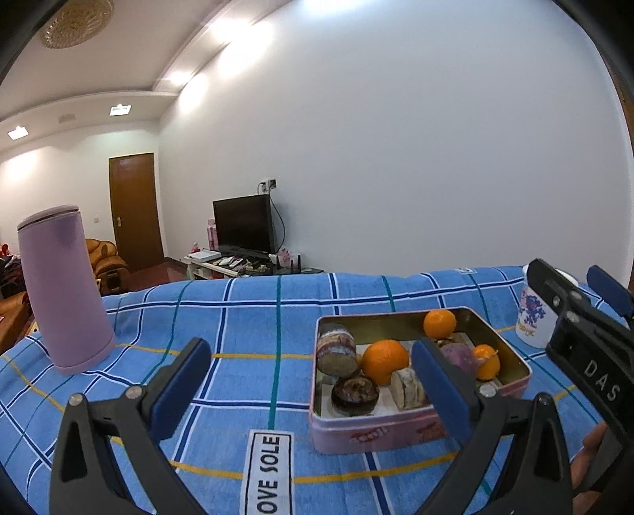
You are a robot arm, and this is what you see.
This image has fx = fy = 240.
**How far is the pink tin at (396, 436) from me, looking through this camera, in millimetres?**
Its depth is about 141mm.

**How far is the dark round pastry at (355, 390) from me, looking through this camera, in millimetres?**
Its depth is about 189mm.

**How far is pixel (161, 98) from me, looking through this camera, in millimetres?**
Its depth is about 2504mm.

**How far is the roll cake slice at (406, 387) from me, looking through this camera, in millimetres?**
Its depth is about 170mm.

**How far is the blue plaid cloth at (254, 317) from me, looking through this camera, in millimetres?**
Its depth is about 323mm.

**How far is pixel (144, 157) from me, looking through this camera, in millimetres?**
Its depth is about 3285mm.

